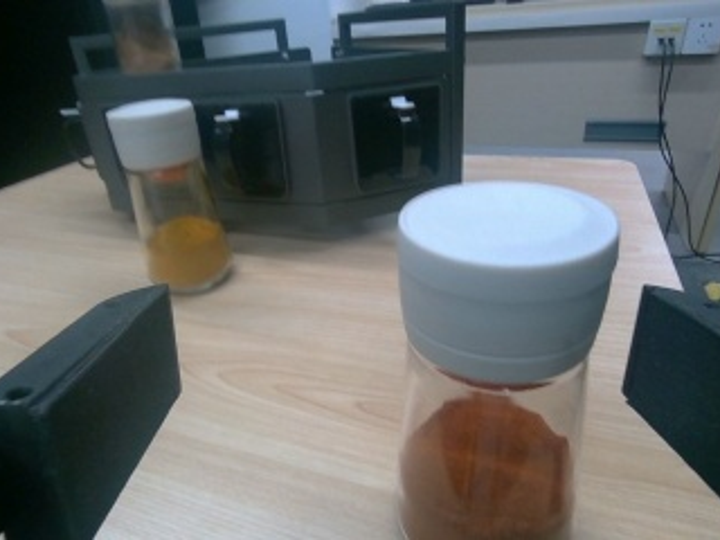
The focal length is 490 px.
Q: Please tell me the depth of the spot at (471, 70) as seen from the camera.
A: about 166.7 cm
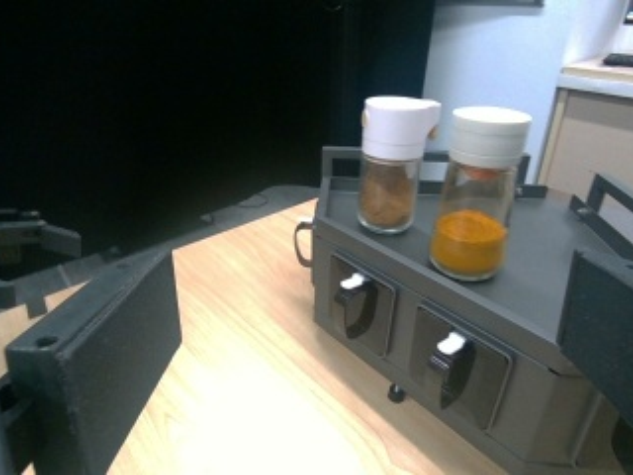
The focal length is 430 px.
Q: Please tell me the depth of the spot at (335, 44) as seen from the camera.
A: about 166.1 cm
